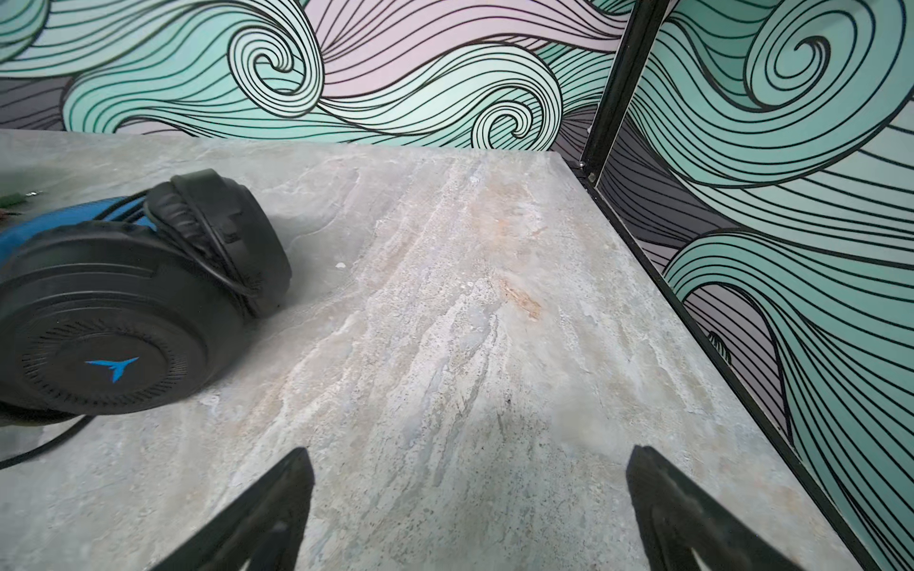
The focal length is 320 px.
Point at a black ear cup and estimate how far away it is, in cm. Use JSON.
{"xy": [122, 326], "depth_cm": 15.9}
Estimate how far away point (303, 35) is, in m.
0.41
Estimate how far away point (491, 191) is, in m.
0.43
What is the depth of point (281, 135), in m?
0.47
